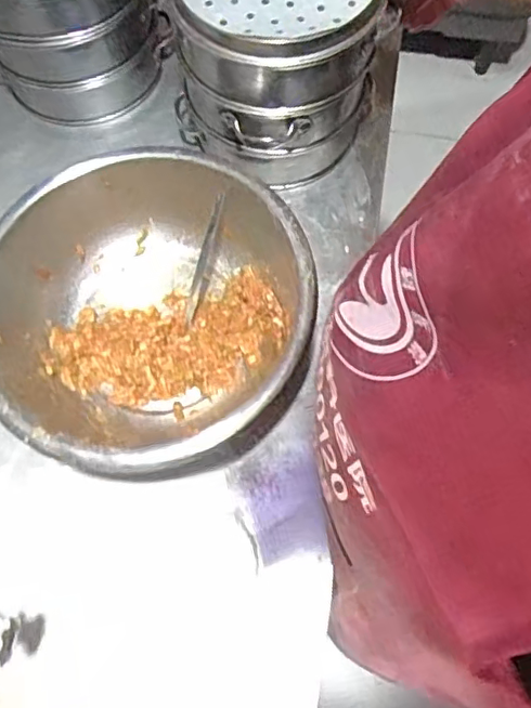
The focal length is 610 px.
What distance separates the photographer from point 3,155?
69.8cm

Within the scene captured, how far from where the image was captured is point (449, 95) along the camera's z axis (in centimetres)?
174.5

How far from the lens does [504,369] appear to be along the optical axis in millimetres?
203

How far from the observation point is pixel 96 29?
1.990 feet

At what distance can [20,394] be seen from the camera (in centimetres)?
51.1

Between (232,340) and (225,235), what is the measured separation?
11.1 cm

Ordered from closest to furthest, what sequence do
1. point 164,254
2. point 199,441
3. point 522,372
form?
1. point 522,372
2. point 199,441
3. point 164,254

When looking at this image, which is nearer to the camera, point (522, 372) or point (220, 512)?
point (522, 372)

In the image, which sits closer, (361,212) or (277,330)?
(277,330)

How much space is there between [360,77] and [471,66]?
1.407 m

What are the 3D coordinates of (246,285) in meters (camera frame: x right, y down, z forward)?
(-0.019, -0.069, 0.599)

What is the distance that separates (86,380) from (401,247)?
17.30 inches

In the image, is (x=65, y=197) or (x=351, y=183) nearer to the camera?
(x=65, y=197)

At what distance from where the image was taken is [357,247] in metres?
0.647

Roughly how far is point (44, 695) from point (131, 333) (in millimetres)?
299

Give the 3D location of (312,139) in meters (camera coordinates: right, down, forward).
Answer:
(0.047, -0.217, 0.598)

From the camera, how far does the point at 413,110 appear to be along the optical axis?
5.636ft

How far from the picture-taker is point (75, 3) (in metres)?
0.582

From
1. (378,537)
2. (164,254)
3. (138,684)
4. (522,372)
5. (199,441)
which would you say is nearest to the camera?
(522,372)

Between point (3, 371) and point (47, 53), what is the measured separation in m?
0.340

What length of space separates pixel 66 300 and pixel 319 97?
0.315 metres

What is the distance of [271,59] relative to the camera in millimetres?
489

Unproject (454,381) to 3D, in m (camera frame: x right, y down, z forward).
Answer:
(0.070, 0.009, 0.230)
